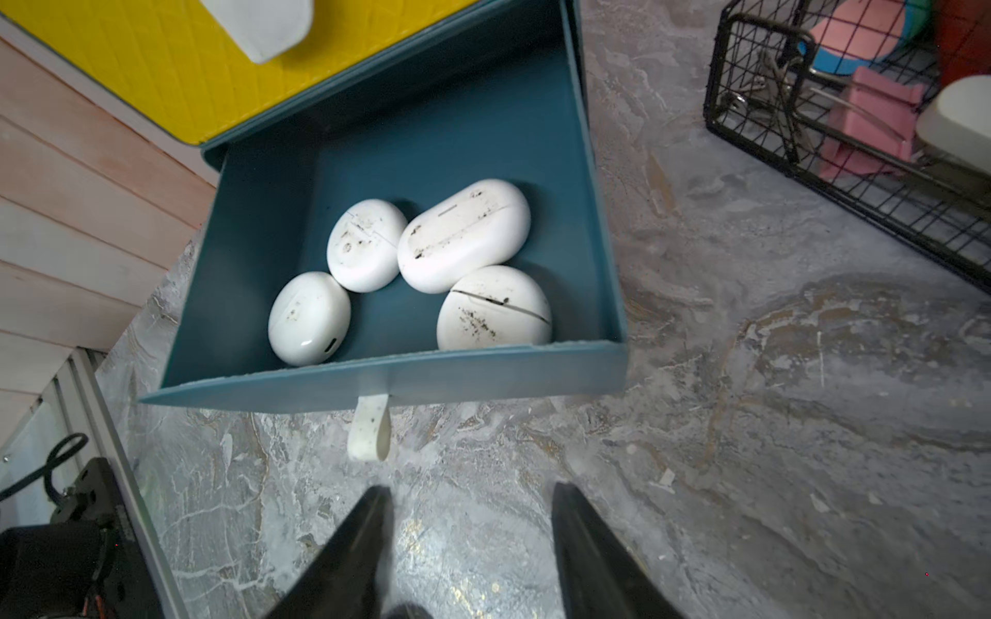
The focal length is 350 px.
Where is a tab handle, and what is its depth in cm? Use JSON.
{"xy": [369, 429], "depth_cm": 12.6}
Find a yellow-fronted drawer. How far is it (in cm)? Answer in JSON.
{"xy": [161, 69], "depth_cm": 13.6}
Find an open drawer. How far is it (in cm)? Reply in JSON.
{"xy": [428, 374], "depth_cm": 10.8}
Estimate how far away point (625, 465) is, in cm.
18.8
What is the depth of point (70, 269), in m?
0.437
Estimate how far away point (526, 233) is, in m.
0.150
